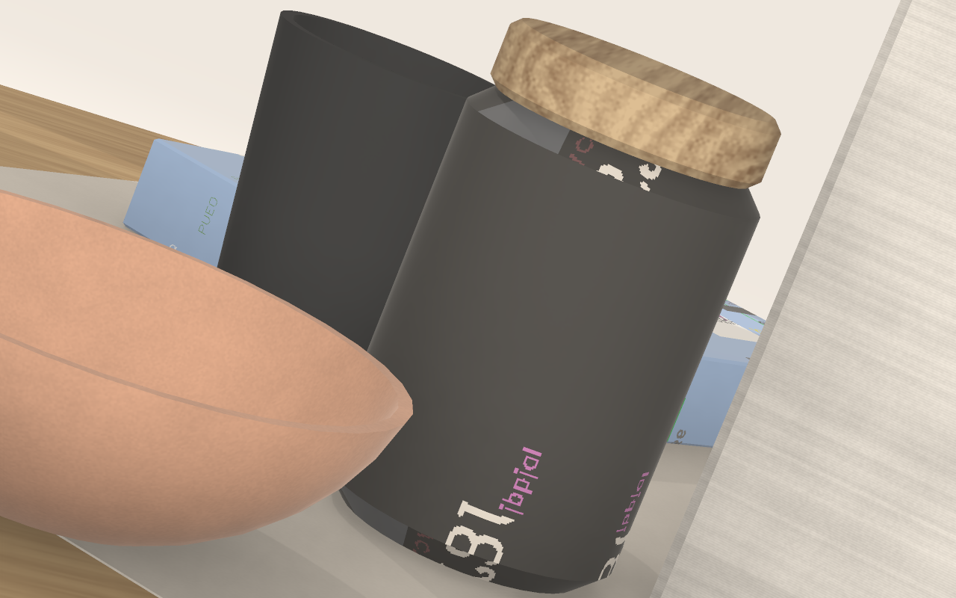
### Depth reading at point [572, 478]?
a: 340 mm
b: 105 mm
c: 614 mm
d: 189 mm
c

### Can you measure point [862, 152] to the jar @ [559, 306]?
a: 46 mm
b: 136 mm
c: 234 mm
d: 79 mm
d

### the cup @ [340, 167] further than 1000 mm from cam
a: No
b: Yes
a

